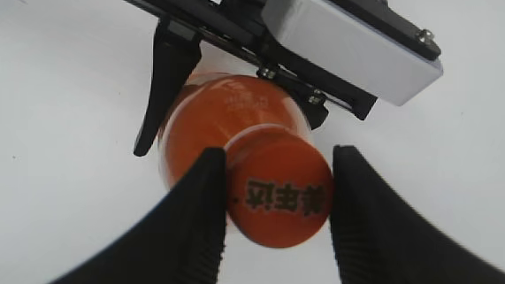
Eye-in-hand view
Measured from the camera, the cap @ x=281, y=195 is eleven centimetres away.
